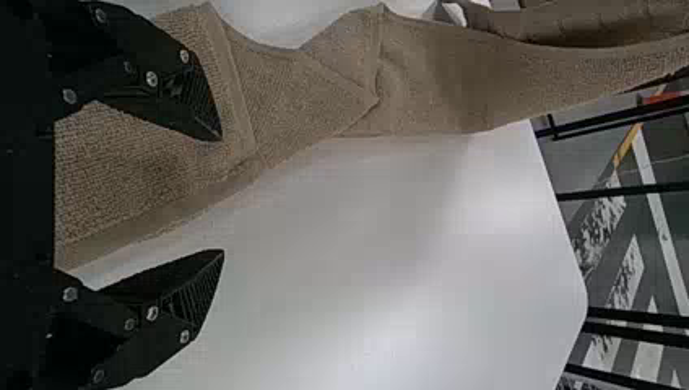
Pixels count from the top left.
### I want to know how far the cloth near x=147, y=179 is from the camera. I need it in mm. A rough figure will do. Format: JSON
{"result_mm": 206}

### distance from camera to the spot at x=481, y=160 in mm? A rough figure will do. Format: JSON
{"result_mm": 452}

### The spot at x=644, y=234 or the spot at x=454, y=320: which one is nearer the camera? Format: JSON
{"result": "spot at x=454, y=320"}

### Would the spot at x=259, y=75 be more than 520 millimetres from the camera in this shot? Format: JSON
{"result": false}

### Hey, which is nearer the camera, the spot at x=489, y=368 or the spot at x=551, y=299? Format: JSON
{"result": "spot at x=489, y=368"}

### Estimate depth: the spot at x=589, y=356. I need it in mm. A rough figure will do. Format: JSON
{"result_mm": 2517}

